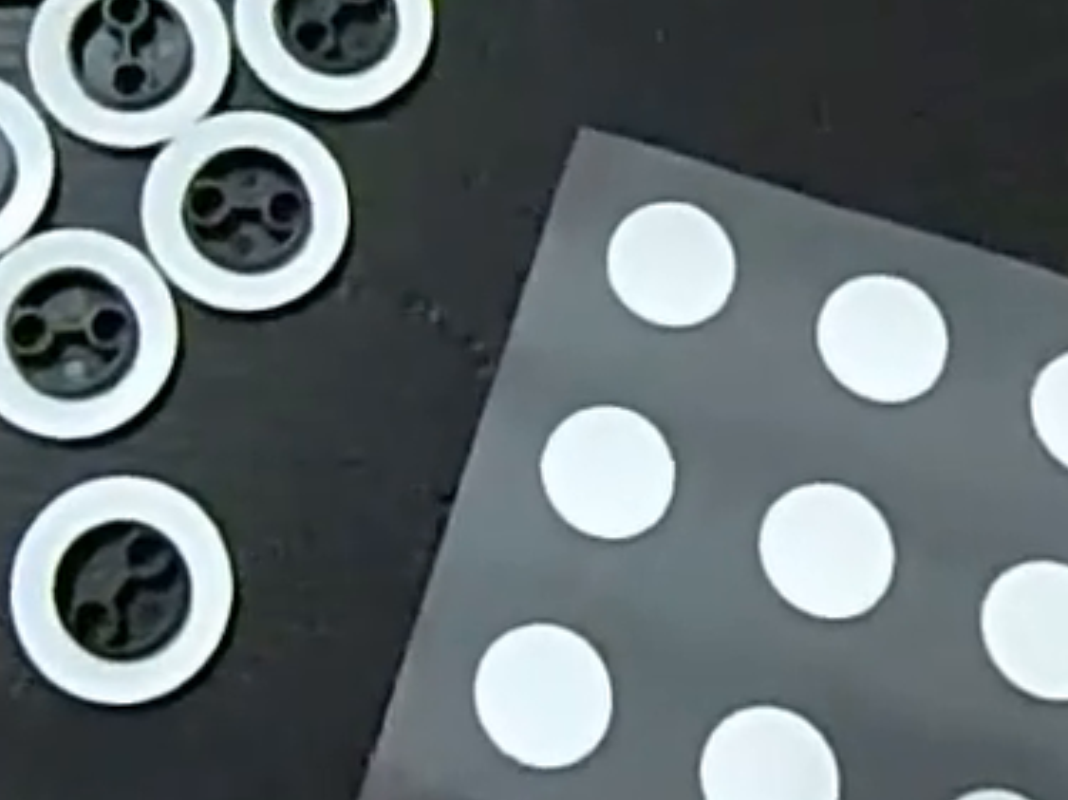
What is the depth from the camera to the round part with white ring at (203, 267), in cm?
24.3
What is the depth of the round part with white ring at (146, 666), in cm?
22.8
